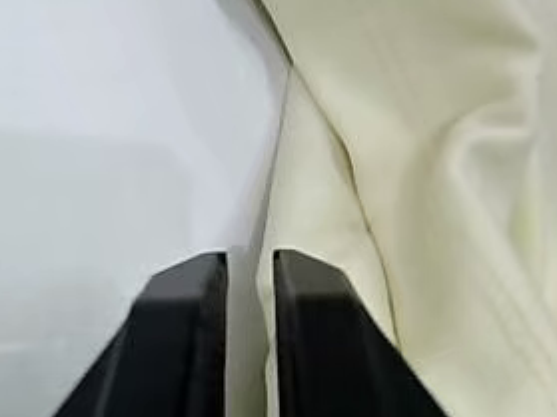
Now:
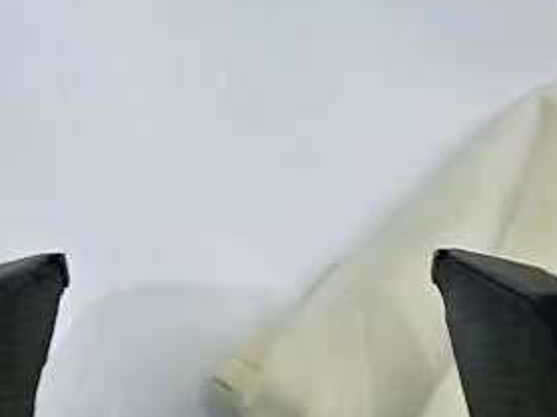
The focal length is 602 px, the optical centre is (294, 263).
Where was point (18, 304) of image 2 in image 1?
on the gripper
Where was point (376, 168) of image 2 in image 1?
out of view
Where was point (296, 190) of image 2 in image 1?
out of view
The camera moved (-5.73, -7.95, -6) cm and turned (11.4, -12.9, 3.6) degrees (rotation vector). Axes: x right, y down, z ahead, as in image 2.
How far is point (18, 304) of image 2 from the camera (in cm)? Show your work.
Same point in image 1: it moves with the camera, so can't triangulate
Depth by eye ≈ 8.2 cm
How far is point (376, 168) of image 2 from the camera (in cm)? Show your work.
Same point in image 1: out of view, so can't triangulate
Depth by eye ≈ 20.8 cm
